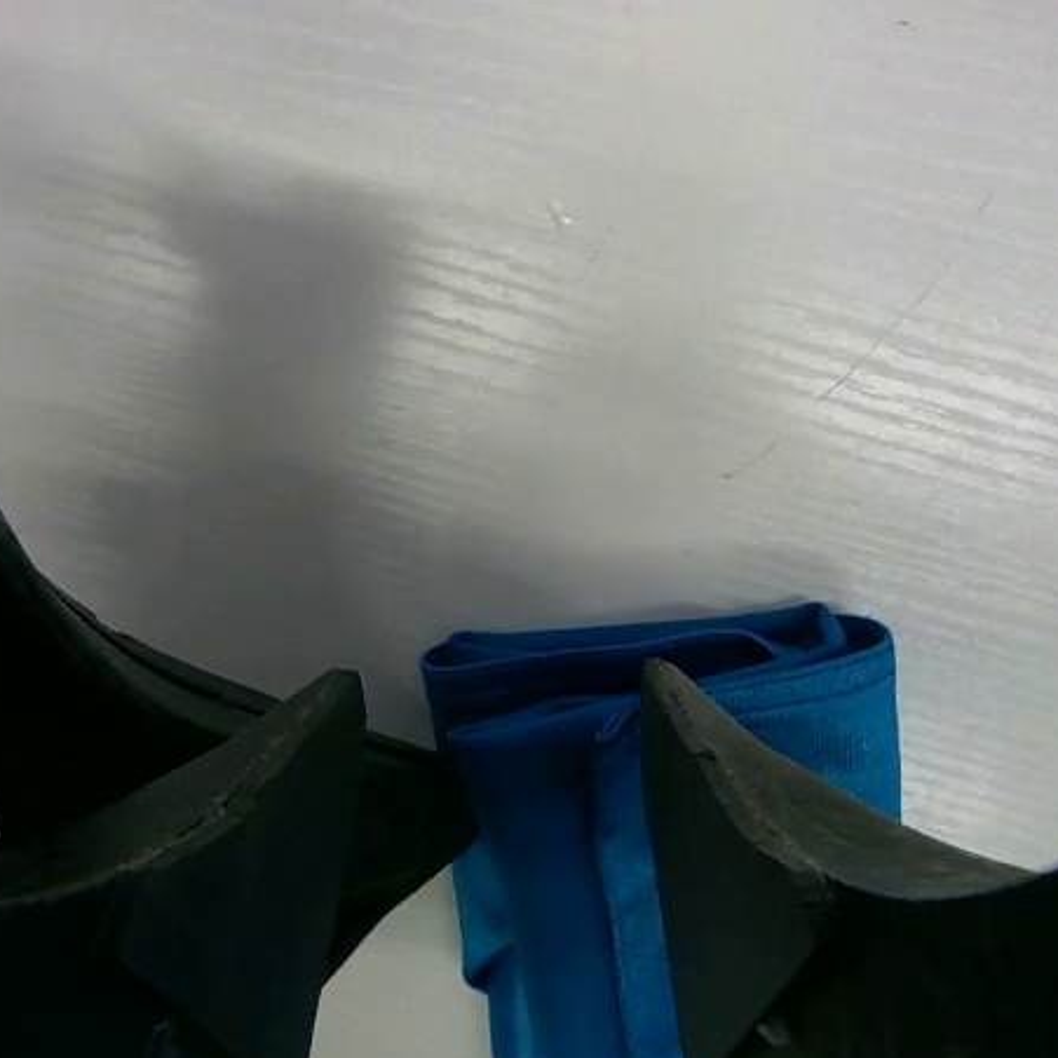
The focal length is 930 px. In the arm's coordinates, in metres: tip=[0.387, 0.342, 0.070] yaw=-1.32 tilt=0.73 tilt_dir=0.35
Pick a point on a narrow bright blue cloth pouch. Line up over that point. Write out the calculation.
Narrow bright blue cloth pouch: at (536, 709)
Where the gripper would land: (518, 648)
Error right in the picture ≈ 0.003 m
Error up in the picture ≈ -0.011 m
Picture right, in the arm's axes = (cos(yaw), sin(yaw)) = (cos(-1.32), sin(-1.32)) = (0.248, -0.969)
Picture up, in the arm's axes = (-sin(yaw), cos(yaw)) = (0.969, 0.248)
Move = error right · picture right + error up · picture up = 0.003 · (0.248, -0.969) + (-0.011) · (0.969, 0.248) = (-0.010, -0.006) m
Target = tip + move = (0.387, 0.342) + (-0.010, -0.006) = (0.377, 0.336) m
Length of the move = √((-0.010)² + (-0.006)²) = 0.012 m
Lined up before moving (within 0.02 m)? 0.012 < 0.02, so yes
